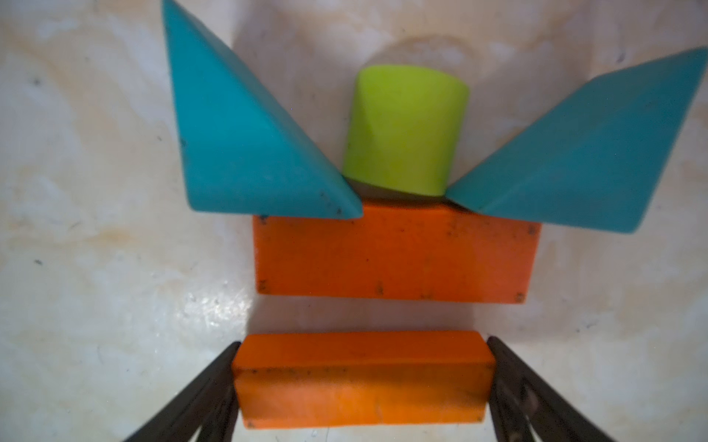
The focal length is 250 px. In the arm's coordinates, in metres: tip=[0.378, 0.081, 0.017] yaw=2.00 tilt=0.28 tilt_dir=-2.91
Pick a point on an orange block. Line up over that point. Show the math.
Orange block: pixel (360, 382)
Going straight down, the gripper lands at: (355, 360)
Gap right in the picture ≈ 0.001 m
Gap up in the picture ≈ 0.000 m
Picture right, in the arm's axes = (cos(yaw), sin(yaw)) = (cos(2.00), sin(2.00)) = (-0.416, 0.909)
Picture up, in the arm's axes = (-sin(yaw), cos(yaw)) = (-0.909, -0.416)
Move = gap right * picture right + gap up * picture up = 0.001 * (-0.416, 0.909) + 0.000 * (-0.909, -0.416) = (0.000, 0.001) m
Goal = tip + move = (0.378, 0.081) + (0.000, 0.001) = (0.378, 0.082) m
Distance to move = sqrt(0.000^2 + 0.001^2) = 0.001 m
Lined up to begin with (within 0.02 m)? 0.001 < 0.02, so yes
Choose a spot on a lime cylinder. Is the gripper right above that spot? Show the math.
Lime cylinder: pixel (403, 129)
Going straight down, the gripper lands at: (355, 360)
Gap right in the picture ≈ 0.012 m
Gap up in the picture ≈ 0.077 m
Picture right, in the arm's axes = (cos(yaw), sin(yaw)) = (cos(2.00), sin(2.00)) = (-0.416, 0.909)
Picture up, in the arm's axes = (-sin(yaw), cos(yaw)) = (-0.909, -0.416)
Move = gap right * picture right + gap up * picture up = 0.012 * (-0.416, 0.909) + 0.077 * (-0.909, -0.416) = (-0.075, -0.021) m
Goal = tip + move = (0.378, 0.081) + (-0.075, -0.021) = (0.303, 0.060) m
Distance to move = sqrt((-0.075)^2 + (-0.021)^2) = 0.078 m
Lined up (within 0.02 m)? 0.078 >= 0.02, so no
